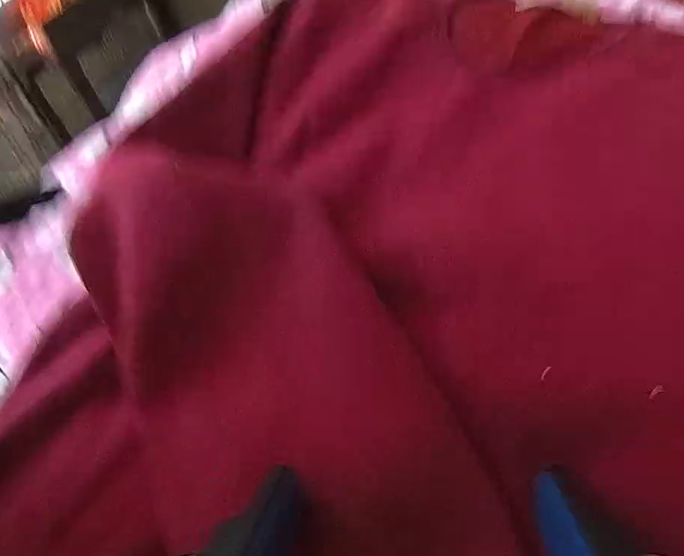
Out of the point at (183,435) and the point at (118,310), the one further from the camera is the point at (118,310).
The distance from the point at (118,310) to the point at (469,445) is 6.2 inches.
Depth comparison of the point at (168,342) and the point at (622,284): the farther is the point at (168,342).
